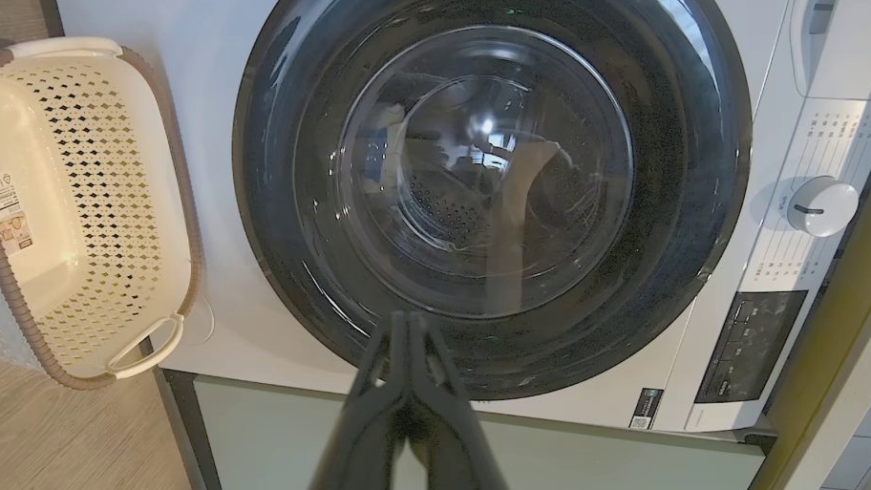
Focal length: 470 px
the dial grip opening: 5.7 centimeters.
